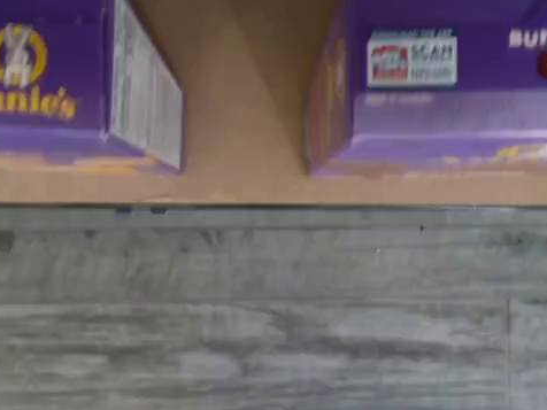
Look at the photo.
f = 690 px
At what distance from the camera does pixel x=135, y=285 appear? I'd estimate 0.461 metres.
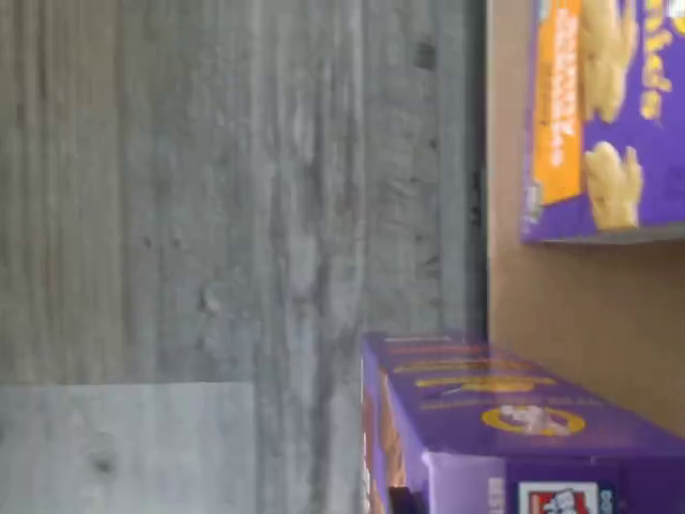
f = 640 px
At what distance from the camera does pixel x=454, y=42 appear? I'd estimate 0.423 metres.
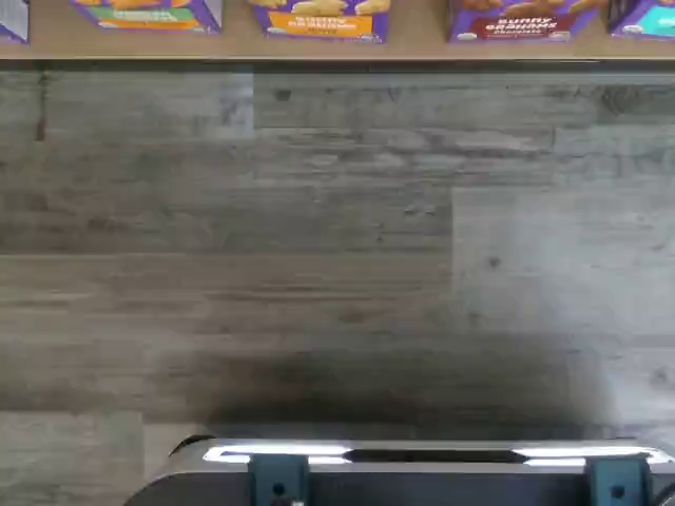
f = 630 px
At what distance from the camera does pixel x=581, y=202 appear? I'd estimate 0.790 metres.
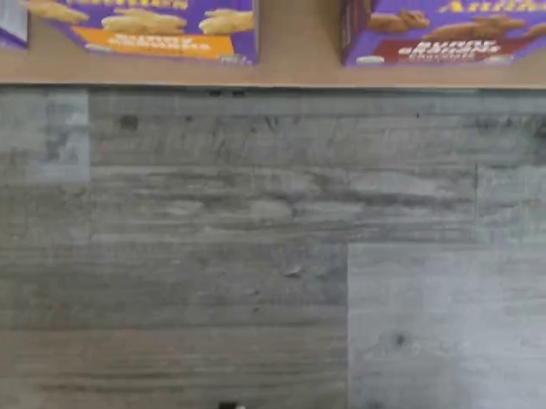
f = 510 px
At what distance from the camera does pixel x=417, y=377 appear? I'd estimate 0.512 metres.
